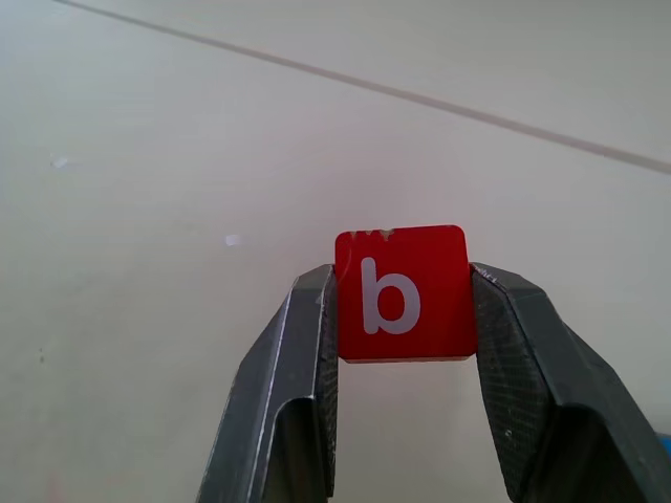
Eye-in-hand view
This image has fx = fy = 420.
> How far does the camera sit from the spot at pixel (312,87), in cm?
17.6 cm
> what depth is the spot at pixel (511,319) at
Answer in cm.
7.0 cm
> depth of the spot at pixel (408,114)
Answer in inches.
6.5 in
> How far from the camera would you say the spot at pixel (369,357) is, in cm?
9.2 cm
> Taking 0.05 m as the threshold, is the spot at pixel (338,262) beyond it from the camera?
yes
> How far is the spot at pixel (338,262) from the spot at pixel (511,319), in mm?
42 mm
